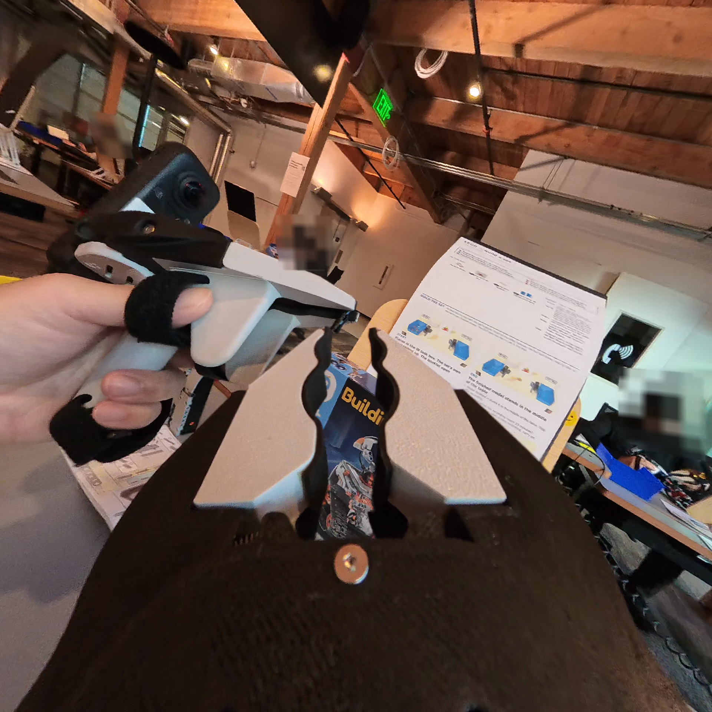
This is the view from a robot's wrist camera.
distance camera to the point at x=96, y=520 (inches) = 12
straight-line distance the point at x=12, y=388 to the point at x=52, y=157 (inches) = 266
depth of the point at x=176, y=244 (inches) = 5
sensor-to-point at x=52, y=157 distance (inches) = 174
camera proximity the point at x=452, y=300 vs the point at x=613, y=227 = point at x=452, y=300
